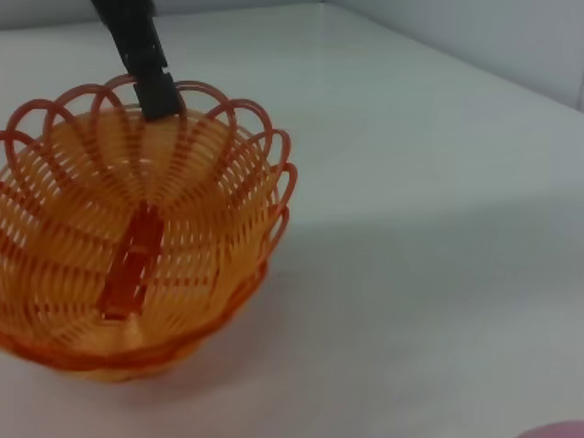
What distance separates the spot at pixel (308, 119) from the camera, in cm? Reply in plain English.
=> The depth of the spot at pixel (308, 119) is 63.4 centimeters.
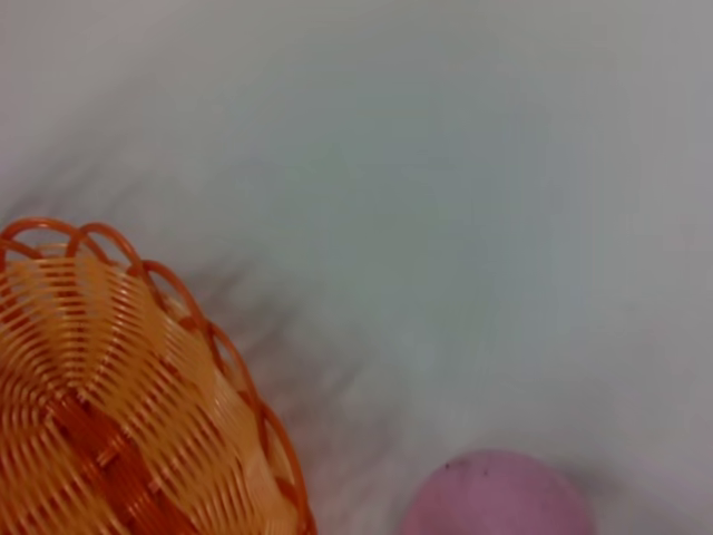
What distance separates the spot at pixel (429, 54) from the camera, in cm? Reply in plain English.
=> The depth of the spot at pixel (429, 54) is 28.5 centimeters.
